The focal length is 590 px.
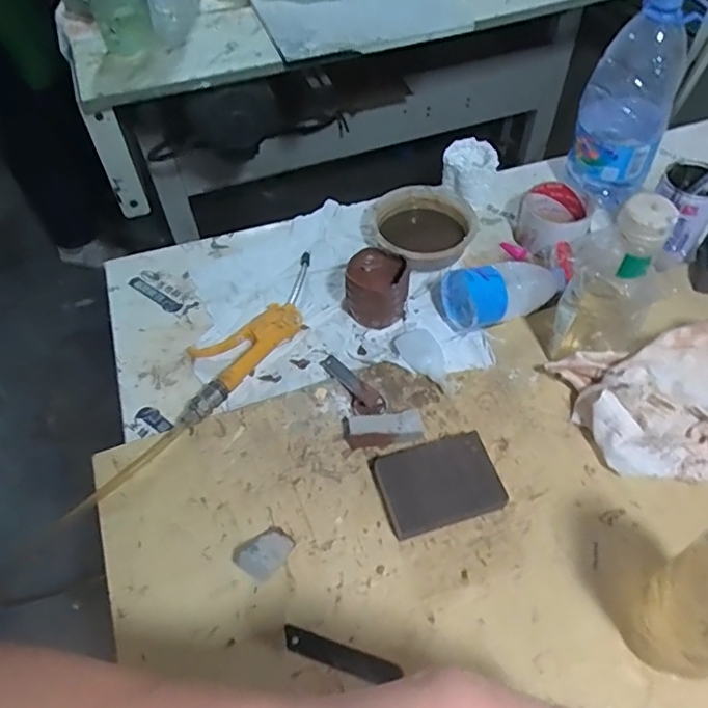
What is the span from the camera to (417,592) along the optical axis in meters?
0.486

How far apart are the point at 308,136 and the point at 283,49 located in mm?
590

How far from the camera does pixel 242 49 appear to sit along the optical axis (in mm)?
1007

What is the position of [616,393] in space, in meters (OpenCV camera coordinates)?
(0.239, 0.036, 0.540)

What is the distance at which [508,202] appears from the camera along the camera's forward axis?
79.4cm

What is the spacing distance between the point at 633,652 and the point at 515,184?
0.578m

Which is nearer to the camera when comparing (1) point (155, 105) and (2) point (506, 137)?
(1) point (155, 105)

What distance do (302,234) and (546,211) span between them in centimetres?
30.9

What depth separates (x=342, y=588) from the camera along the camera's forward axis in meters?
0.488

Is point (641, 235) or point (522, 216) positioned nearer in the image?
point (641, 235)

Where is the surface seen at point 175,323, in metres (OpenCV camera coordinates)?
(-0.204, -0.035, 0.679)

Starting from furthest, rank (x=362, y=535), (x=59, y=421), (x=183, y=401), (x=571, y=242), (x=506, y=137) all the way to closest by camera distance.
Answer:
1. (x=506, y=137)
2. (x=59, y=421)
3. (x=571, y=242)
4. (x=183, y=401)
5. (x=362, y=535)

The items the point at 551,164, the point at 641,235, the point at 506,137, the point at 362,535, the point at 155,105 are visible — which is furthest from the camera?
the point at 506,137

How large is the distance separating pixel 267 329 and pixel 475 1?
0.841 metres

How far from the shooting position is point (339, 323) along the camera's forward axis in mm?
664

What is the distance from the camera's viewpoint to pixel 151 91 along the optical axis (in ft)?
3.088

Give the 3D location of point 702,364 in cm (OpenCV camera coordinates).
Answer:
(31.3, 1.0, 53.3)

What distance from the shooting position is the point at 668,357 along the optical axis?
536 mm

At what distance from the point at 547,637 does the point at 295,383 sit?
0.332 metres

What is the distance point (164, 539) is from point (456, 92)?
1464 millimetres

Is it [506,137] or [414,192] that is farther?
[506,137]

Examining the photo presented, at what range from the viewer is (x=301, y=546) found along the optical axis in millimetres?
508

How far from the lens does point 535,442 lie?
564mm
